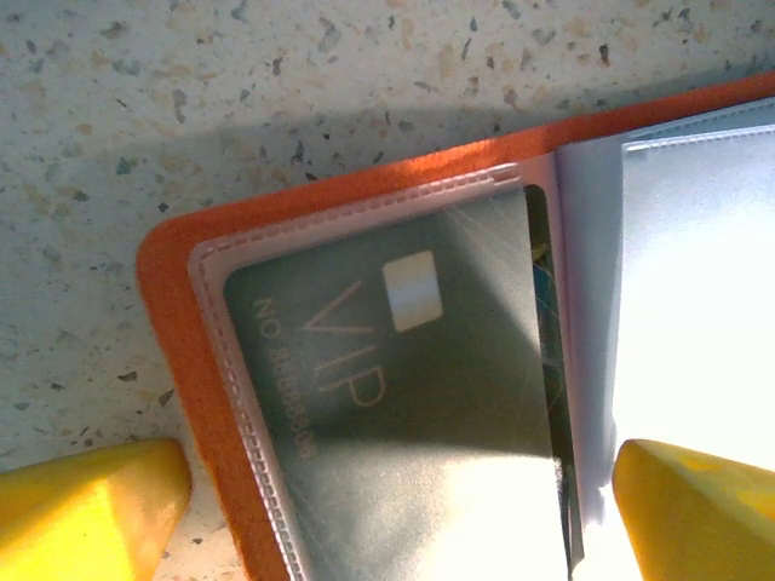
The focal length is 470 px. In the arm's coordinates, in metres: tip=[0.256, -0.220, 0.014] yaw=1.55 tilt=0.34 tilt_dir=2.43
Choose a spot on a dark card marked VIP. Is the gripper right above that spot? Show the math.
Dark card marked VIP: pixel (401, 363)
Spot straight below the gripper: (393, 462)
Offset right in the image ≈ -0.002 m
Offset up in the image ≈ 0.025 m
Image right, in the arm's axes = (cos(yaw), sin(yaw)) = (cos(1.55), sin(1.55)) = (0.021, 1.000)
Image up, in the arm's axes = (-sin(yaw), cos(yaw)) = (-1.000, 0.021)
Move = offset right × image right + offset up × image up = -0.002 × (0.021, 1.000) + 0.025 × (-1.000, 0.021) = (-0.025, -0.001) m
New position = tip + move = (0.256, -0.220) + (-0.025, -0.001) = (0.231, -0.221) m
Length of the move = √((-0.025)² + (-0.001)²) = 0.025 m
Lined up (within 0.02 m)? 0.025 ≥ 0.02, so no
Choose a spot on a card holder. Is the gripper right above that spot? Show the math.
Card holder: pixel (182, 363)
Spot straight below the gripper: (393, 462)
Offset right in the image ≈ -0.034 m
Offset up in the image ≈ 0.029 m
Image right, in the arm's axes = (cos(yaw), sin(yaw)) = (cos(1.55), sin(1.55)) = (0.021, 1.000)
Image up, in the arm's axes = (-sin(yaw), cos(yaw)) = (-1.000, 0.021)
Move = offset right × image right + offset up × image up = -0.034 × (0.021, 1.000) + 0.029 × (-1.000, 0.021) = (-0.030, -0.033) m
New position = tip + move = (0.256, -0.220) + (-0.030, -0.033) = (0.226, -0.253) m
Length of the move = √((-0.030)² + (-0.033)²) = 0.045 m
Lined up (within 0.02 m)? 0.045 ≥ 0.02, so no
